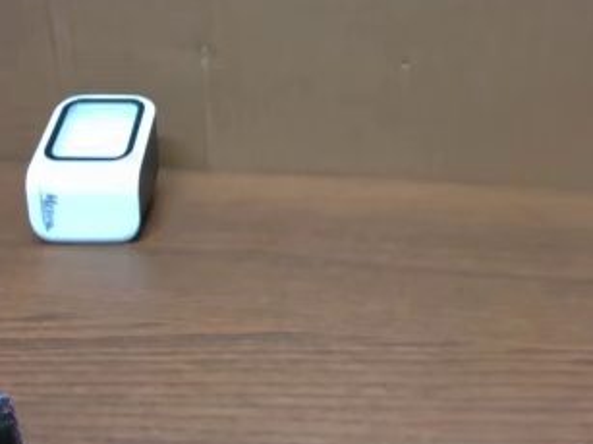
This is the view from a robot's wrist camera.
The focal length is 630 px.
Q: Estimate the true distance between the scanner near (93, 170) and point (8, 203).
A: approximately 13.9 cm
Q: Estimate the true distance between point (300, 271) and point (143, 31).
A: approximately 29.0 cm
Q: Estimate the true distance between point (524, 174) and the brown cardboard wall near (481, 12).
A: approximately 16.7 cm
